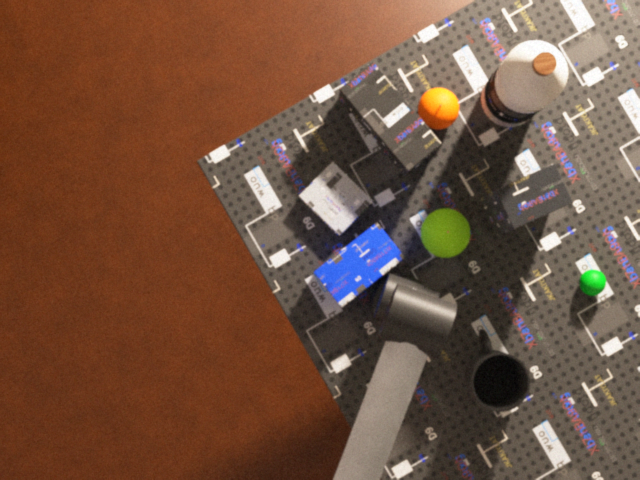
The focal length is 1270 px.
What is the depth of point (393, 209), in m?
1.94
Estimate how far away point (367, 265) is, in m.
1.86
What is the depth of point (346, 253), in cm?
186.2
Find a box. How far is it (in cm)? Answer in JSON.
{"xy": [388, 118], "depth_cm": 185.4}
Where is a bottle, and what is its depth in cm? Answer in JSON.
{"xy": [524, 83], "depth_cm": 168.0}
